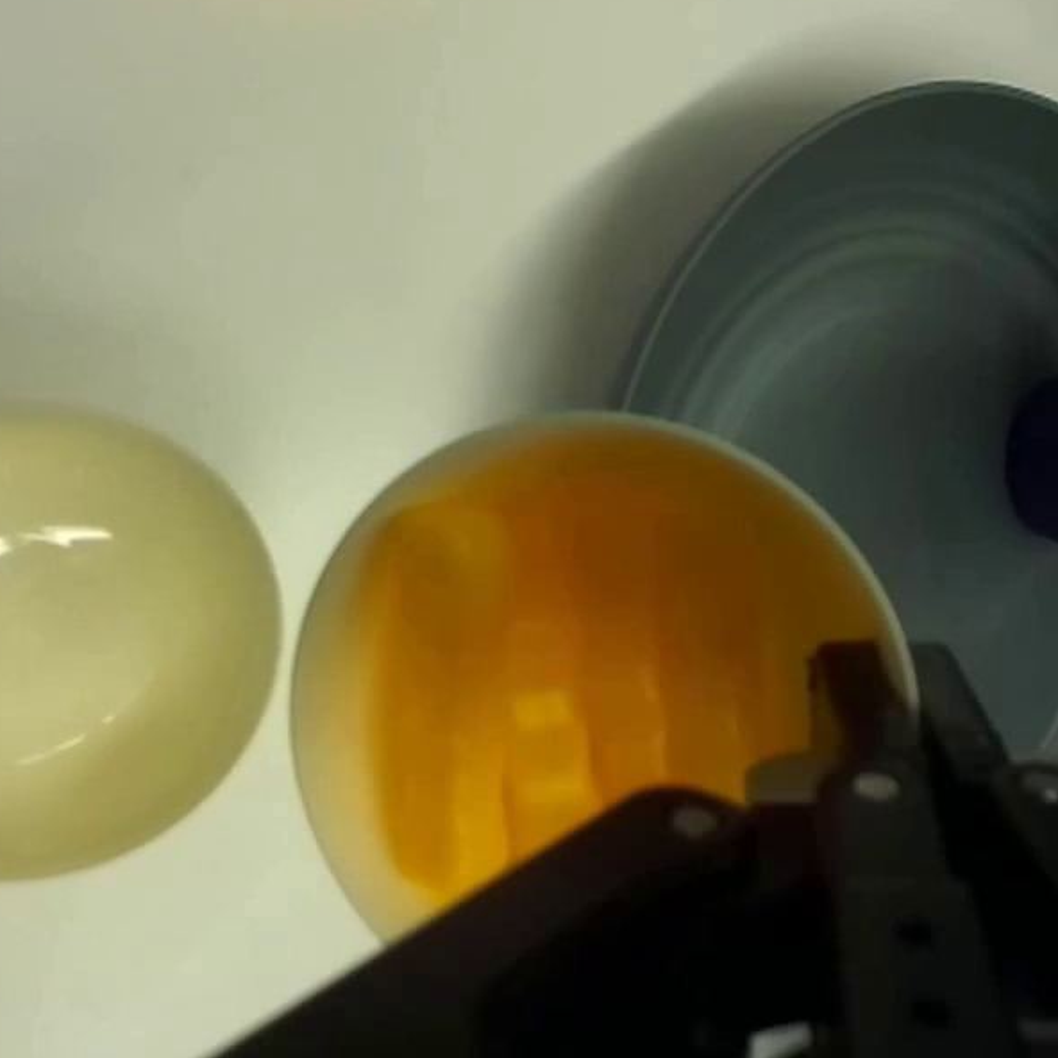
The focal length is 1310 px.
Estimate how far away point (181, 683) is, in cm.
25.1
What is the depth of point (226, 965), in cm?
28.4
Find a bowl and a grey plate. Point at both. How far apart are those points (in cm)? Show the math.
Bowl: at (24, 597), depth ≈ 23.9 cm
Grey plate: at (944, 252), depth ≈ 36.5 cm
Difference across the image ≈ 21.8 cm
Depth difference = 36.5 - 23.9 = 12.6 cm
Straight-line distance = sqrt(difference across the image^2 + depth difference^2) = sqrt(21.8^2 + 12.6^2) = 25.2 cm
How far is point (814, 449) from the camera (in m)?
0.355
